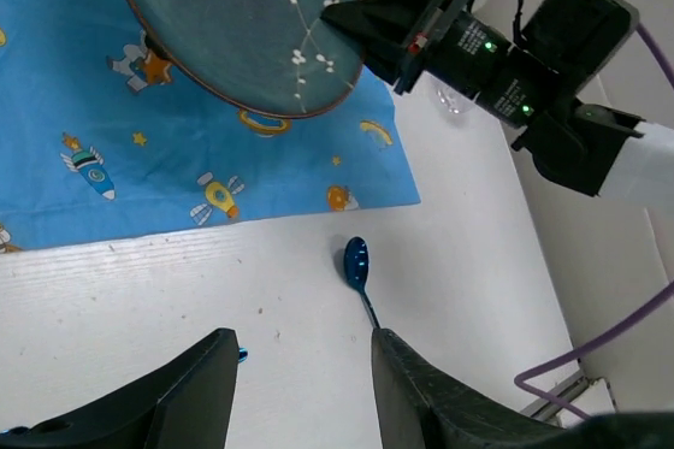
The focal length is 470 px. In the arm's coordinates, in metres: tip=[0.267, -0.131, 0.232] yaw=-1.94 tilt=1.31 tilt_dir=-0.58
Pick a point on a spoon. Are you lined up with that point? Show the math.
Spoon: at (355, 264)
Where the gripper would land if lowered straight down: (110, 400)
Offset right in the image ≈ 0.211 m
Offset up in the image ≈ 0.146 m
Image right, in the arm's axes = (cos(yaw), sin(yaw)) = (cos(-1.94), sin(-1.94)) = (-0.361, -0.933)
Image up, in the arm's axes = (-sin(yaw), cos(yaw)) = (0.933, -0.361)
Move = offset right × image right + offset up × image up = 0.211 × (-0.361, -0.933) + 0.146 × (0.933, -0.361) = (0.060, -0.250) m
Target = tip + move = (0.267, -0.131) + (0.060, -0.250) = (0.327, -0.381) m
Length of the move = √(0.060² + (-0.250)²) = 0.257 m
Lined up (within 0.02 m)? 0.257 ≥ 0.02, so no
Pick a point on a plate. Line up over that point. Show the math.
Plate: at (234, 51)
Where the gripper would land if lowered straight down: (110, 400)
Offset right in the image ≈ 0.030 m
Offset up in the image ≈ 0.250 m
Image right, in the arm's axes = (cos(yaw), sin(yaw)) = (cos(-1.94), sin(-1.94)) = (-0.361, -0.933)
Image up, in the arm's axes = (-sin(yaw), cos(yaw)) = (0.933, -0.361)
Move = offset right × image right + offset up × image up = 0.030 × (-0.361, -0.933) + 0.250 × (0.933, -0.361) = (0.222, -0.118) m
Target = tip + move = (0.267, -0.131) + (0.222, -0.118) = (0.489, -0.249) m
Length of the move = √(0.222² + (-0.118)²) = 0.251 m
Lined up before moving (within 0.02 m)? 0.251 ≥ 0.02, so no
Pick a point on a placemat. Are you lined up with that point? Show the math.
Placemat: at (53, 147)
Where the gripper would land if lowered straight down: (110, 400)
Offset right in the image ≈ -0.065 m
Offset up in the image ≈ 0.173 m
Image right, in the arm's axes = (cos(yaw), sin(yaw)) = (cos(-1.94), sin(-1.94)) = (-0.361, -0.933)
Image up, in the arm's axes = (-sin(yaw), cos(yaw)) = (0.933, -0.361)
Move = offset right × image right + offset up × image up = -0.065 × (-0.361, -0.933) + 0.173 × (0.933, -0.361) = (0.185, -0.002) m
Target = tip + move = (0.267, -0.131) + (0.185, -0.002) = (0.452, -0.133) m
Length of the move = √(0.185² + (-0.002)²) = 0.185 m
Lined up (within 0.02 m)? 0.185 ≥ 0.02, so no
